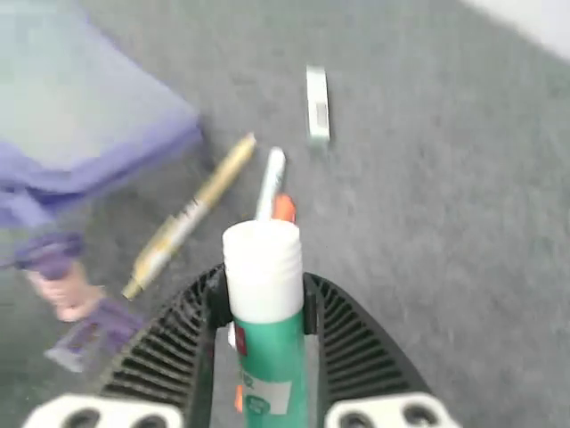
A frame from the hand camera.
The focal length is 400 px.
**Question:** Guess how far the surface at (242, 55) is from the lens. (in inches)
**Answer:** Roughly 14.2 in

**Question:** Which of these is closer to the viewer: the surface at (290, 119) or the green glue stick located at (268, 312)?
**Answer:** The green glue stick located at (268, 312)

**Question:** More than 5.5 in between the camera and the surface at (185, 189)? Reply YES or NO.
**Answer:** YES

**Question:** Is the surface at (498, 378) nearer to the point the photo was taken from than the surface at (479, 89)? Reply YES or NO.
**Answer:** YES

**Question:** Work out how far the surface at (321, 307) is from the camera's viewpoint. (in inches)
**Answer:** Roughly 4.4 in

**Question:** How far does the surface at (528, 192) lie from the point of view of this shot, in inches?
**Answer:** Roughly 13.5 in

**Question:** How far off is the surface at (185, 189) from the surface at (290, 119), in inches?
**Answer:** Roughly 4.2 in

